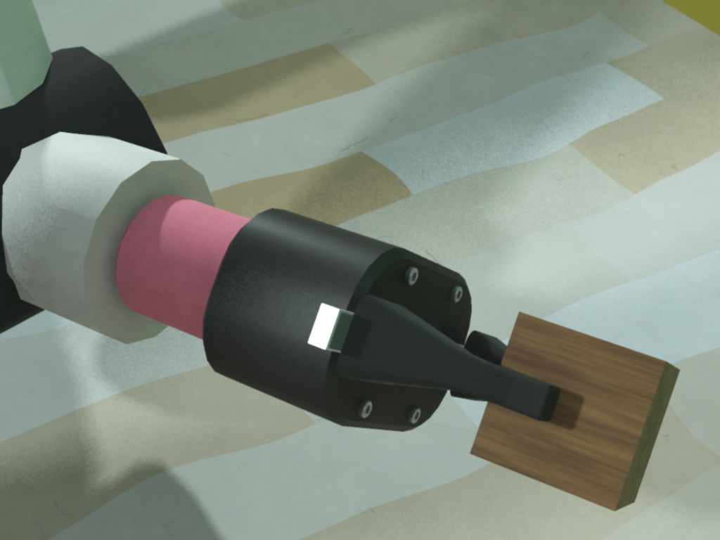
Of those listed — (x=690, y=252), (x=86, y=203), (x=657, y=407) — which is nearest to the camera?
(x=657, y=407)

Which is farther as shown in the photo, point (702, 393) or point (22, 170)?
point (702, 393)

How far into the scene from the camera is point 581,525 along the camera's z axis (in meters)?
0.410

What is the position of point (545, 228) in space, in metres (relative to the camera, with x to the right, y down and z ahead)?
(0.090, -0.020, 0.541)

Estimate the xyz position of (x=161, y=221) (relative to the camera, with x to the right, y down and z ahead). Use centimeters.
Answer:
(-6.2, -1.5, 34.6)

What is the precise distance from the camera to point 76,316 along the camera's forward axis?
358mm

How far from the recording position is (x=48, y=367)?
46.5cm

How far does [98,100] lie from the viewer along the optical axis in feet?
1.258

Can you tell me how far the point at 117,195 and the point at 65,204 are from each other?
1.7cm

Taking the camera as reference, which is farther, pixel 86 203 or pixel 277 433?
pixel 277 433

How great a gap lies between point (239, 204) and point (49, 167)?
19.8 cm

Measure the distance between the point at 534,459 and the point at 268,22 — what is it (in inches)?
18.40

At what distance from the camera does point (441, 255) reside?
0.524 m

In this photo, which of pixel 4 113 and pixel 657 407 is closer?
pixel 657 407

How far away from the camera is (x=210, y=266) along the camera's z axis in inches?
13.07

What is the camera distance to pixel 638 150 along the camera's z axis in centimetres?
59.2

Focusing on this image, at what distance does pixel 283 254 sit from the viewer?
0.982 ft

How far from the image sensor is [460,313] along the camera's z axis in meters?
0.345

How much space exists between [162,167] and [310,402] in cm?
10.6

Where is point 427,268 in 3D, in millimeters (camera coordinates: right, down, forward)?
(19, -1, 314)

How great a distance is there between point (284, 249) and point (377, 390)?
1.88 inches

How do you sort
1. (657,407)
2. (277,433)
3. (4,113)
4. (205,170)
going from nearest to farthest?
1. (657,407)
2. (4,113)
3. (277,433)
4. (205,170)

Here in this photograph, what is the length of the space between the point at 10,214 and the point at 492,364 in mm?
170
